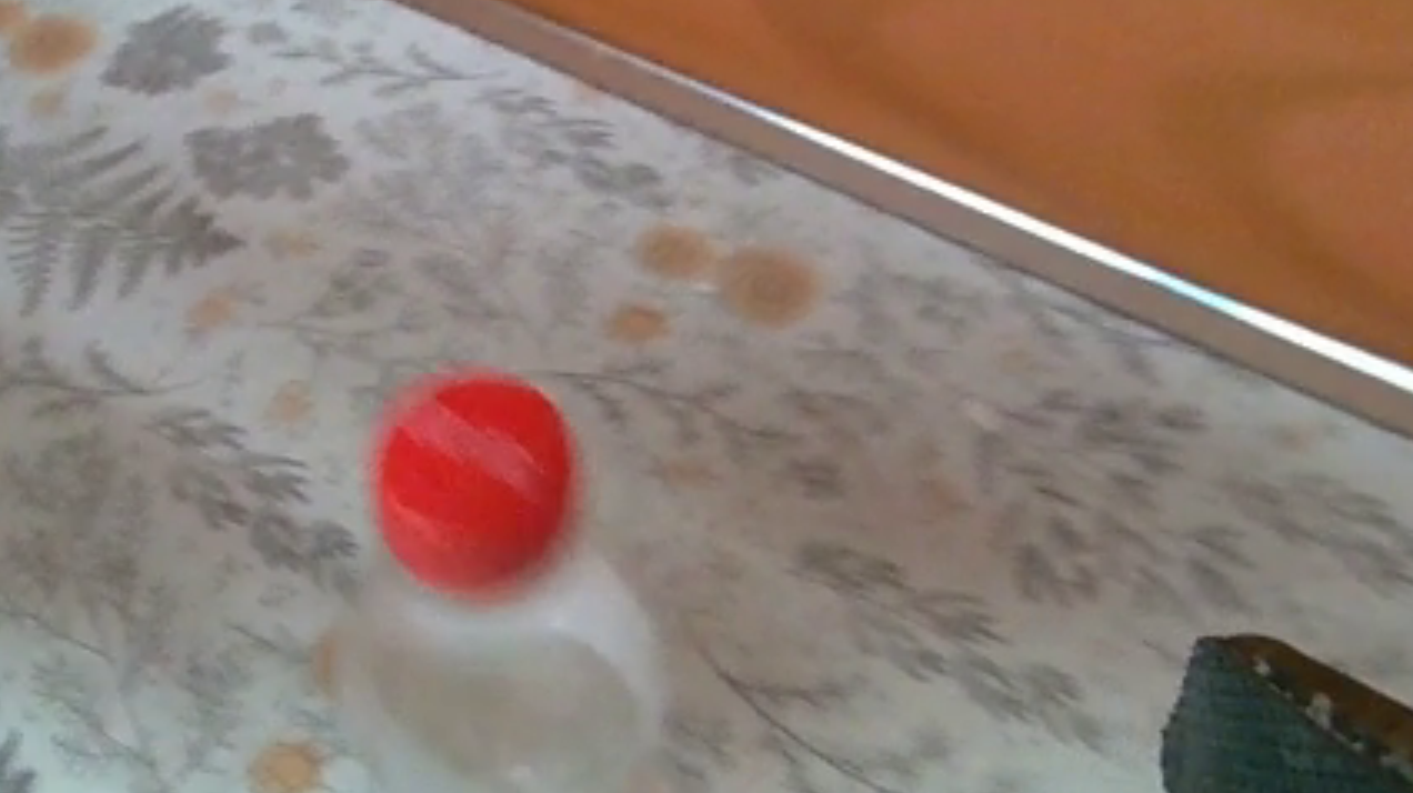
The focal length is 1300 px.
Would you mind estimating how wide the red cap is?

Close to 27 mm.

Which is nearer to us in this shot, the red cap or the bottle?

The red cap is nearer.

